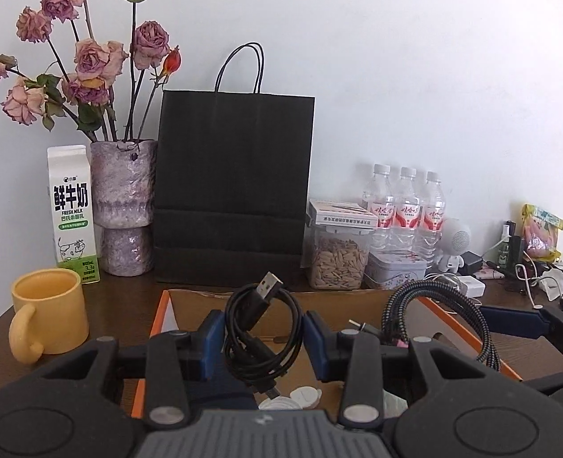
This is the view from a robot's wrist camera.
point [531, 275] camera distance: 64.8 centimeters.
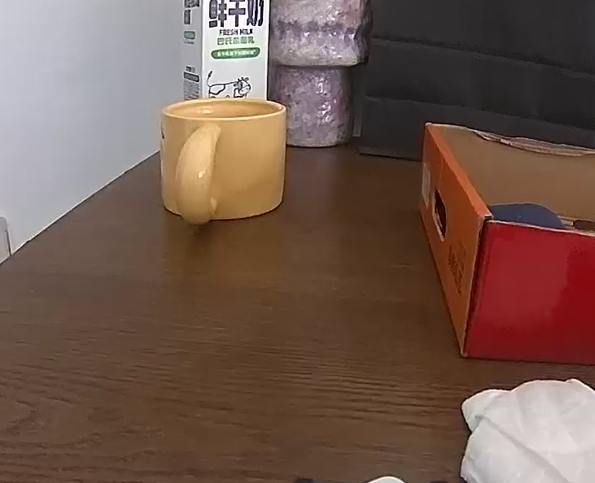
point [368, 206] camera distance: 48.5 centimeters.
